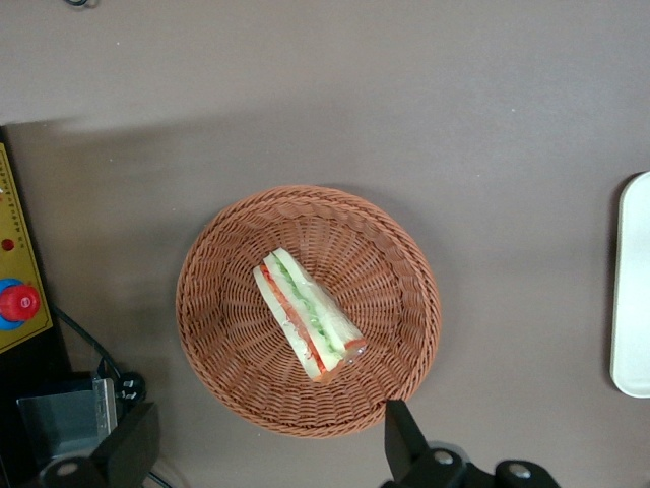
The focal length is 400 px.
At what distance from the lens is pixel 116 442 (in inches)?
4.29

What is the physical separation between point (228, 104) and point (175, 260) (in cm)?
19.9

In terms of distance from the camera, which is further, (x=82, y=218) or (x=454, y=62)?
(x=82, y=218)

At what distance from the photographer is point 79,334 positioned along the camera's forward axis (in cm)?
51.9

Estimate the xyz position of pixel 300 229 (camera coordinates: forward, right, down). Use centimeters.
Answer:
(45.2, -3.2, -2.3)

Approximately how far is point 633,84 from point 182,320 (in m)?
0.542

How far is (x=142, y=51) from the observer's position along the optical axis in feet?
1.447

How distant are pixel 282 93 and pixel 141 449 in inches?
15.46

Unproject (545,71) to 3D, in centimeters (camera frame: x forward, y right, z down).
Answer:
(40.9, 22.8, -18.5)

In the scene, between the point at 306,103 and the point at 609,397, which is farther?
the point at 609,397

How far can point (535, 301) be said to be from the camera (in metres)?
0.458

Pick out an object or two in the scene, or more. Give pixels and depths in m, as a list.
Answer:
- basket (222, 356): 0.478 m

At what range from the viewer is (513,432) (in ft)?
1.619

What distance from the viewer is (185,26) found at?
43.2 centimetres

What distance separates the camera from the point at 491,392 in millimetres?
485

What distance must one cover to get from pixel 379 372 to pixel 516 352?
0.549ft

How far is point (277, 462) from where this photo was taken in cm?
53.3

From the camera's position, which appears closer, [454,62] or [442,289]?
[454,62]
